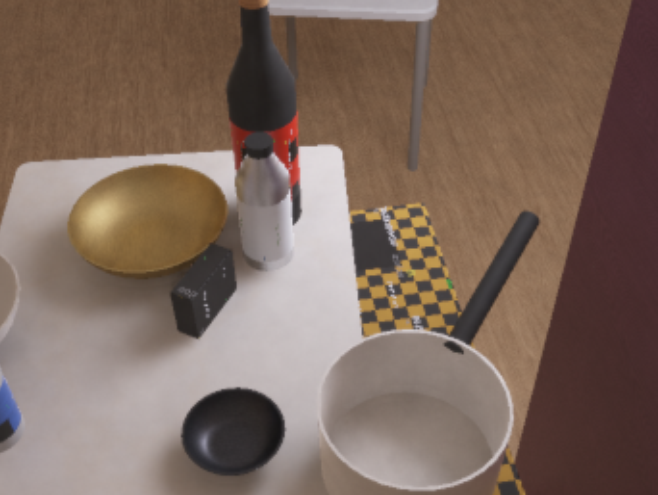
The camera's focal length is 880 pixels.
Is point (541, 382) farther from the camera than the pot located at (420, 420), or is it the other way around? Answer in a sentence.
I'd go with point (541, 382).
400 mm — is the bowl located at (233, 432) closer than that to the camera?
no
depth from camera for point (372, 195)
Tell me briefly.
Close to 2258 mm.
